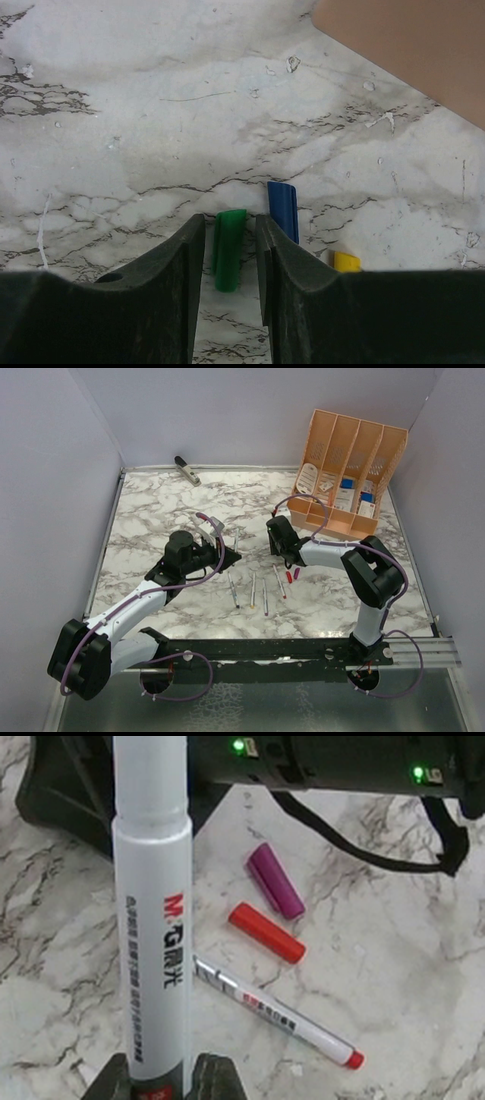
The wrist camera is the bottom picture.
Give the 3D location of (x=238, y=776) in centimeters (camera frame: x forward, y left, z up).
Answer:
(25.3, 0.2, 4.7)

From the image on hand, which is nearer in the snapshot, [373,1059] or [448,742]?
[448,742]

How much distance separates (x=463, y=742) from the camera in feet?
0.692

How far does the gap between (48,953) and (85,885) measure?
1.60 inches

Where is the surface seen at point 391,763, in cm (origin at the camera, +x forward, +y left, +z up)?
(21.9, -4.3, 4.4)

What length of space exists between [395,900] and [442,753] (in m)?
0.224

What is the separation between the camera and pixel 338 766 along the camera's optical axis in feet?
0.753

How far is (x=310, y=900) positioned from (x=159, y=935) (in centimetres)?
30.7

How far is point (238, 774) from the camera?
253 millimetres

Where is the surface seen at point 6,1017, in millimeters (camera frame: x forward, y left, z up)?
(301, 98, -42)

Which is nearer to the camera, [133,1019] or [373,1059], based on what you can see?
[133,1019]

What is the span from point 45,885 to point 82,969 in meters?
0.043

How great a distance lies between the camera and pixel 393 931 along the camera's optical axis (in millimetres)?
417

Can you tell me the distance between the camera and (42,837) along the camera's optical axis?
34.8 cm

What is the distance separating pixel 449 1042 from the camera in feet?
1.307

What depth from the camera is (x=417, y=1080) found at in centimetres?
37.7

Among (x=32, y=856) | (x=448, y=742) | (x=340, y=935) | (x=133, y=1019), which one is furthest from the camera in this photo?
(x=340, y=935)

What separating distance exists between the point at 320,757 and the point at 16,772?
185mm

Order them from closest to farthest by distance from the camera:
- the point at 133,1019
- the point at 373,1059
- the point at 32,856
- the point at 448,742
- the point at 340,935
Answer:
the point at 133,1019 → the point at 448,742 → the point at 32,856 → the point at 373,1059 → the point at 340,935

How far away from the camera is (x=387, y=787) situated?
0.229m

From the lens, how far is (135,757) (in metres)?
0.085

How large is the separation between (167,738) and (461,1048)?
1.153ft
